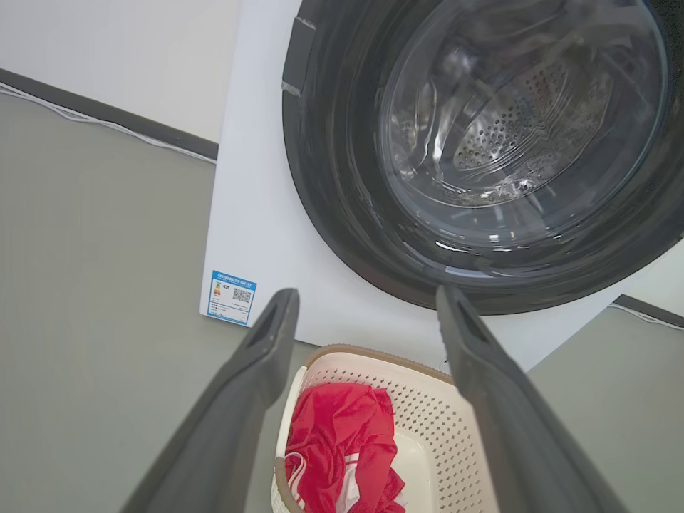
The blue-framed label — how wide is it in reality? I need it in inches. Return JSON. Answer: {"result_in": 2.7}
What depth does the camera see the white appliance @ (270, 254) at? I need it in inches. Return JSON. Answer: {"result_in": 19.5}
